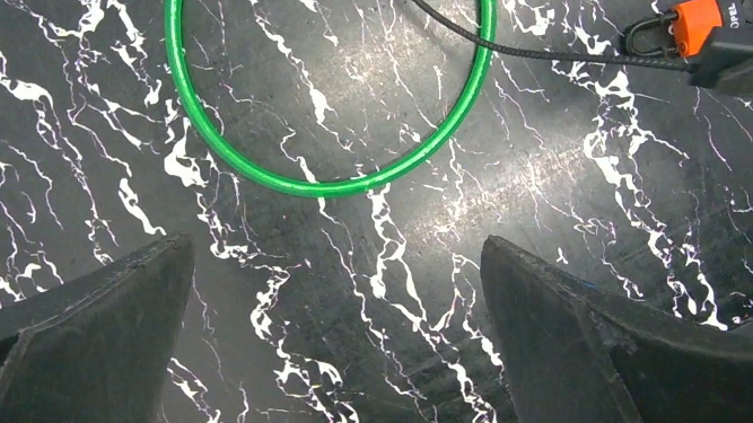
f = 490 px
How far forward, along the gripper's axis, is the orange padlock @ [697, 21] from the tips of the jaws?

roughly 258 mm

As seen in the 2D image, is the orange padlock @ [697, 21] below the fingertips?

no

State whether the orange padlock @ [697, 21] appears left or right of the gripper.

right

